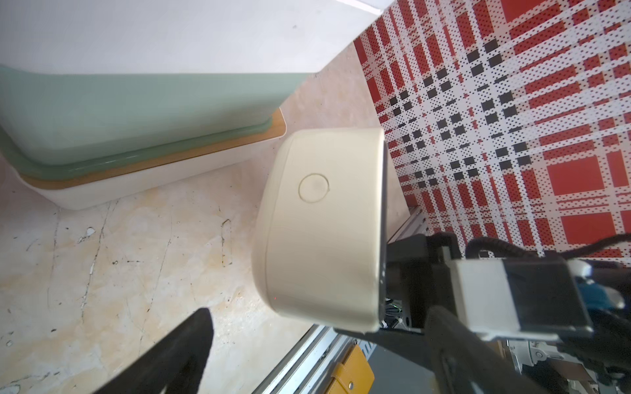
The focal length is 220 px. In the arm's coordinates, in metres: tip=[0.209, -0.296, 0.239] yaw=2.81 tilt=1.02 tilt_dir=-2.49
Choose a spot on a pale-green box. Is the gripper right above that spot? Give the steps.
Pale-green box: at (137, 113)
Where the gripper would land: (187, 290)
Offset right in the picture ≈ -0.076 m
Offset up in the picture ≈ 0.095 m
Picture right, in the arm's axes = (cos(yaw), sin(yaw)) = (cos(2.81), sin(2.81)) = (-0.946, 0.326)
Picture up, in the arm's axes = (-sin(yaw), cos(yaw)) = (-0.326, -0.946)
Move = offset right × picture right + offset up × picture up = -0.076 × (-0.946, 0.326) + 0.095 × (-0.326, -0.946) = (0.041, -0.115) m
Goal = tip + move = (0.209, -0.296) + (0.041, -0.115) = (0.250, -0.411) m
Length of the move = √(0.041² + (-0.115)²) = 0.122 m
Lined up (within 0.02 m)? 0.122 ≥ 0.02, so no
